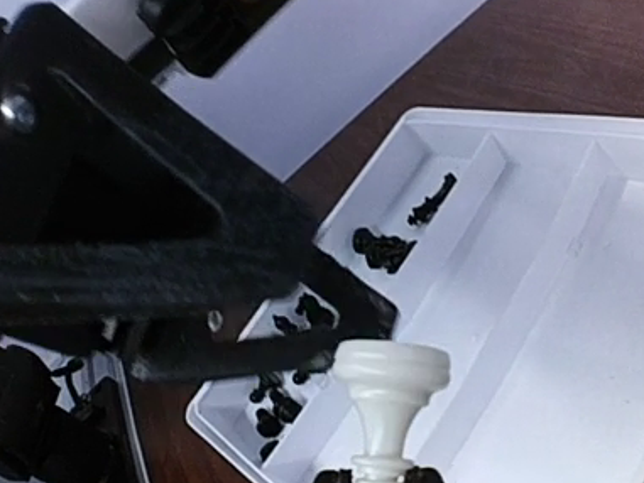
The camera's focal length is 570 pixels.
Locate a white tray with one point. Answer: (614, 347)
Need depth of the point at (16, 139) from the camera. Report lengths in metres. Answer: 0.095 meters.
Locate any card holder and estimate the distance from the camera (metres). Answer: Not in frame.
